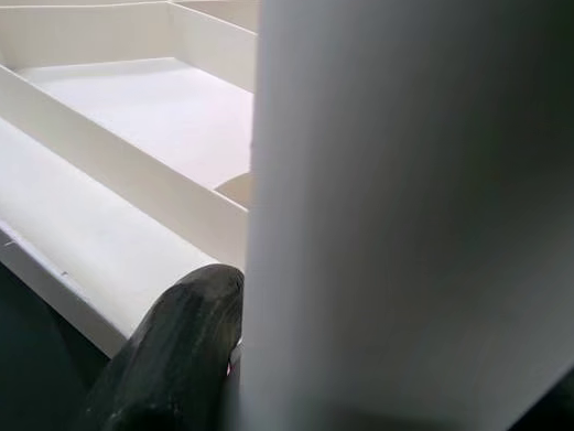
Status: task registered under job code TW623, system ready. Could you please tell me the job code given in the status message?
The job code is TW623.

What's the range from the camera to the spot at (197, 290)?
roughly 71 millimeters

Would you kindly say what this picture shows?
It shows a close-up of a smooth grey-white object beside a dark gripper finger, with a white divided tray-like surface behind them.

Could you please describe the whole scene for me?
A large, smooth grey-white object fills the right side of the view and hides much of what is behind it. To the left is a white, tray-like surface with raised dividers forming compartments, and the visible compartment looks mostly empty. A dark, rounded gripper finger reaches up from the bottom, and the area at the lower left is dark.

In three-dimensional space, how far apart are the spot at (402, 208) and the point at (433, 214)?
roughly 3 millimeters

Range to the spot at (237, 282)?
roughly 77 millimeters

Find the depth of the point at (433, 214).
roughly 49 millimeters

